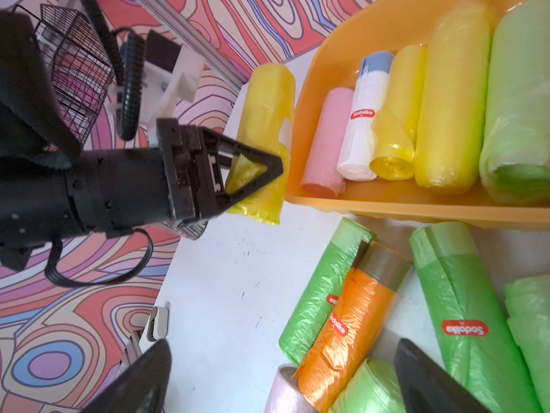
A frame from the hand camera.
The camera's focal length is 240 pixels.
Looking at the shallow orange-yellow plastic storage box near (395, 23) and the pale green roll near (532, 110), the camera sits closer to the pale green roll.
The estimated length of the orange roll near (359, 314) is 14.7cm.
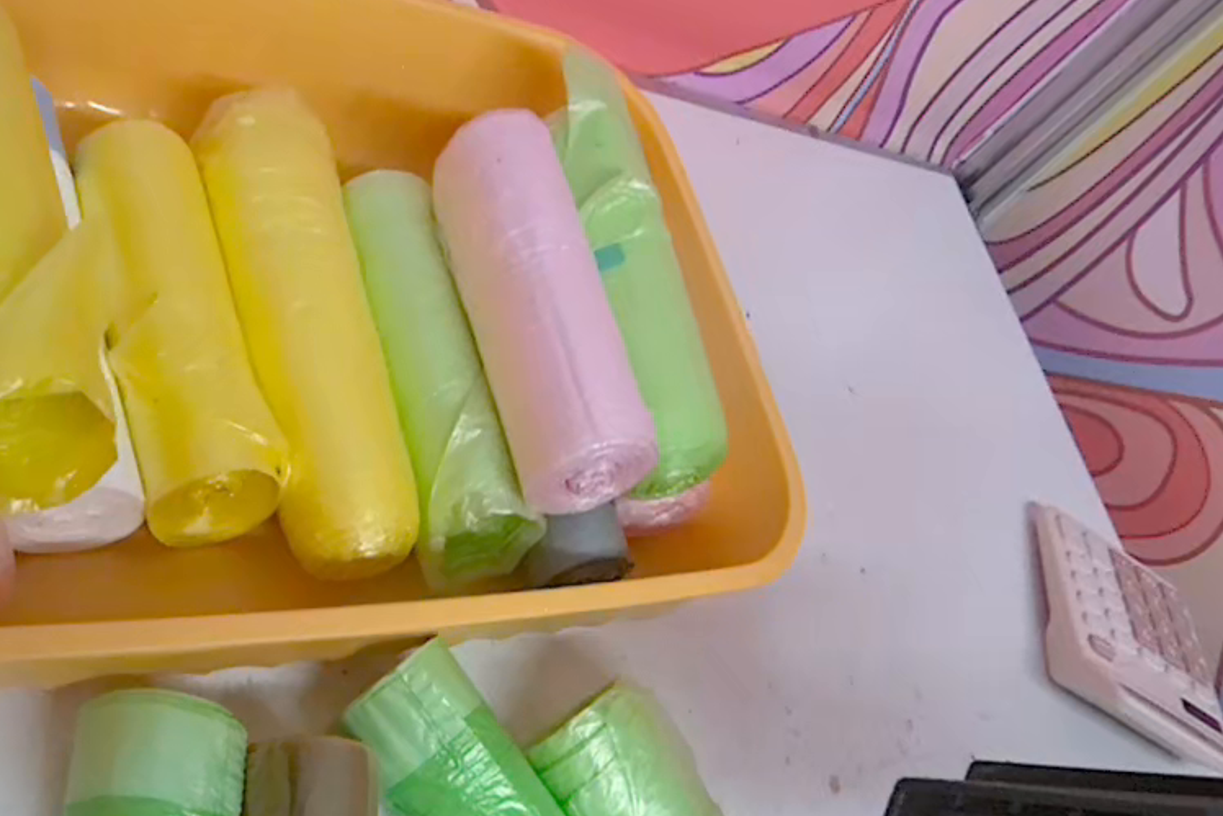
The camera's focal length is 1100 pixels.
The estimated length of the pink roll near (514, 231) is 13.6cm.
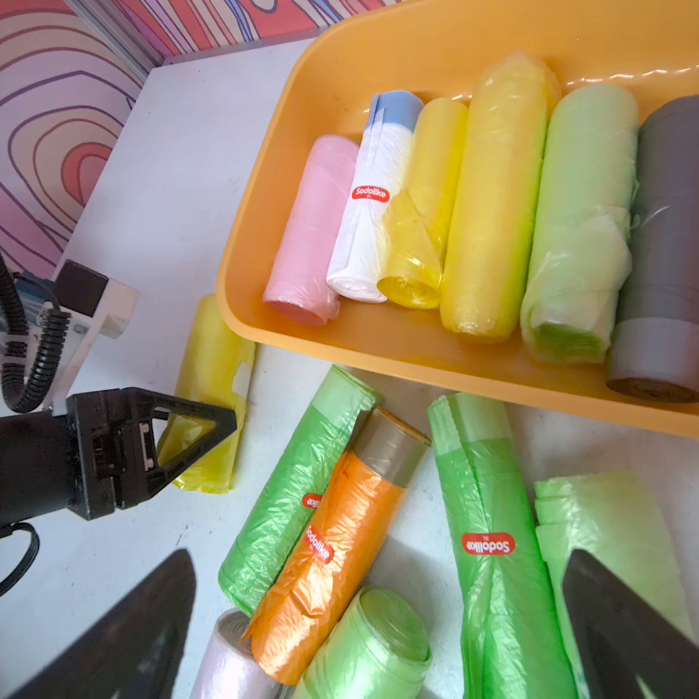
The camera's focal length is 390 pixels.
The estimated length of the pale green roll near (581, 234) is 15.3cm.
